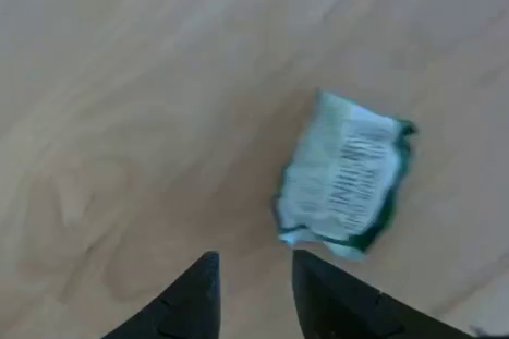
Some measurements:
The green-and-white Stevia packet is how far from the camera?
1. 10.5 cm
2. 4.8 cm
1.
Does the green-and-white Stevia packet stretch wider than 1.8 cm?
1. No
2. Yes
2.
